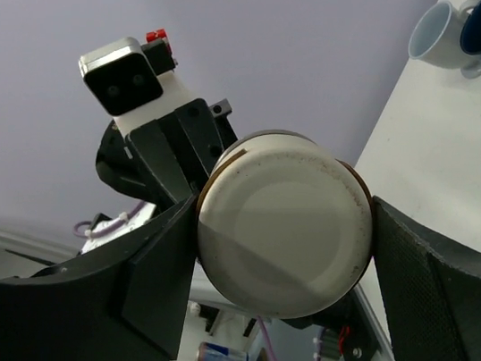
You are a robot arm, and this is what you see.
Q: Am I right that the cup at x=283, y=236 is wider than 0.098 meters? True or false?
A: false
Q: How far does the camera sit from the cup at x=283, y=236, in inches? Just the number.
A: 5
